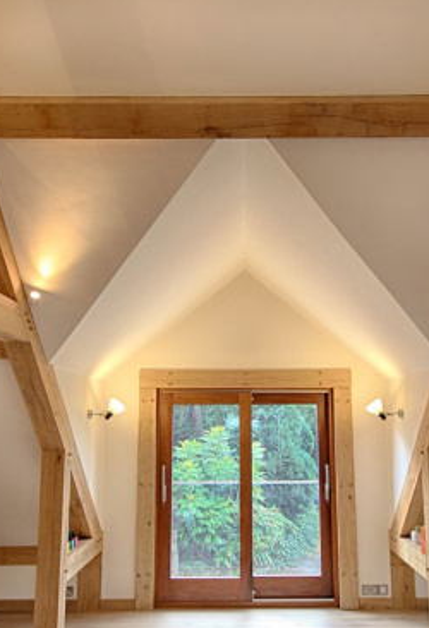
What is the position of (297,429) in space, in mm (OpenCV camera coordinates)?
(709, 984, 4742)

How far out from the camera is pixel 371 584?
437 centimetres

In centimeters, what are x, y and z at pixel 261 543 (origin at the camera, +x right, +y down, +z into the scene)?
(39, 189, 460)

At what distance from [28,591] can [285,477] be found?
220cm

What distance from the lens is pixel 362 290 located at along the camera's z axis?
3235 millimetres

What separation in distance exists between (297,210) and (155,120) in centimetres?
89

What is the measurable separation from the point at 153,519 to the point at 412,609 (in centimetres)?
216

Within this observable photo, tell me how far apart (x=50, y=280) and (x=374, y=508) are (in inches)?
124

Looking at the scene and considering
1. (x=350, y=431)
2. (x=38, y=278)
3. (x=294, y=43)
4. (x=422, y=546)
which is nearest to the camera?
(x=294, y=43)

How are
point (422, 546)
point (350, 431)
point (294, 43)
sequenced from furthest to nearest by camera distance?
point (350, 431) → point (422, 546) → point (294, 43)

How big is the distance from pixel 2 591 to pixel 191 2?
171 inches

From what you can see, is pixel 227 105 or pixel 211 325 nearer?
pixel 227 105

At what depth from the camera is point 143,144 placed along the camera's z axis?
2.53 meters

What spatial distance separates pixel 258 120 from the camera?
242cm

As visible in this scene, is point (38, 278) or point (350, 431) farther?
point (350, 431)

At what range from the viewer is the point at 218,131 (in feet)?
7.99

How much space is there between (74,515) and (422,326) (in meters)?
2.78

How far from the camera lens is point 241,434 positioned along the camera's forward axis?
186 inches

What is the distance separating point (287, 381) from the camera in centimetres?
466

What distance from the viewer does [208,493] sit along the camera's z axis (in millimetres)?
4670

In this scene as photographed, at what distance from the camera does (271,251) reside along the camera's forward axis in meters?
3.78

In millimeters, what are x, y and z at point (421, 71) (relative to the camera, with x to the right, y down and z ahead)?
(865, -1012, 2343)

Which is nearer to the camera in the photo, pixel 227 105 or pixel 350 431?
pixel 227 105
